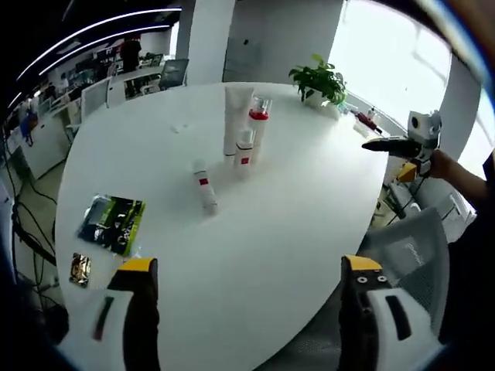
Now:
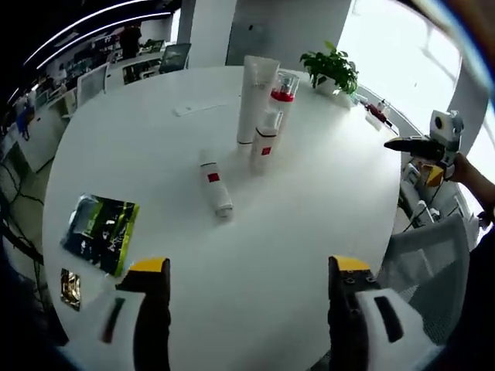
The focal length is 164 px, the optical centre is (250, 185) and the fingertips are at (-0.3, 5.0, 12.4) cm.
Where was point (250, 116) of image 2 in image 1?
[231, 133]
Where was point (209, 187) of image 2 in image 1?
[200, 190]
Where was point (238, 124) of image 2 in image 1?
[223, 139]
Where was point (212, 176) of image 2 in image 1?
[202, 181]
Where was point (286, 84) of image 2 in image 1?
[261, 106]
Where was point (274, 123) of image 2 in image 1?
[249, 138]
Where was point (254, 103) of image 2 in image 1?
[234, 123]
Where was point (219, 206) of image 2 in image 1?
[208, 206]
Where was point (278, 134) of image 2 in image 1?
[255, 146]
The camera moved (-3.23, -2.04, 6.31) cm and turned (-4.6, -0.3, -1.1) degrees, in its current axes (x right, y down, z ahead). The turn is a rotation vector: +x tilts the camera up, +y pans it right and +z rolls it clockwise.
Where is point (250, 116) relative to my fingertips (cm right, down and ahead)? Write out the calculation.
Match in image 1: (231, 133)
Lens distortion: too large to triangulate
Depth ≈ 24.7 cm
Right of the camera ≈ 0.0 cm
Down from the camera ≈ -11.2 cm
From the fingertips = (right, down, depth) - fingertips = (0.0, -11.2, 24.7) - (-0.3, 5.0, 12.4) = (0.3, -16.2, 12.3) cm
Would the fingertips close on that exact spot? no
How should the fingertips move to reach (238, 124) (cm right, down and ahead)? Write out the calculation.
Match in image 1: (223, 139)
Lens distortion: small
Without the rotation = (223, 139) rotated by (4.6, 0.3, 1.1) degrees = (224, 124)
Parallax in x = 224 - 238 = -14 px
Pixels from centre = 224 - 250 = -26 px
Depth = (focal length · move right - pixels from centre · move ahead) / parallax = (164 · (-3.23) - (-26) · 6.31) / (-14) = (-529.72 - (-164.06)) / (-14) = -365.66 / (-14) = 26.1 cm
Right of the camera ≈ -2.0 cm
Down from the camera ≈ -10.4 cm
From the fingertips = (right, down, depth) - fingertips = (-2.0, -10.4, 26.1) - (-0.3, 5.0, 12.4) = (-1.7, -15.4, 13.7) cm
Would the fingertips close on that exact spot? no
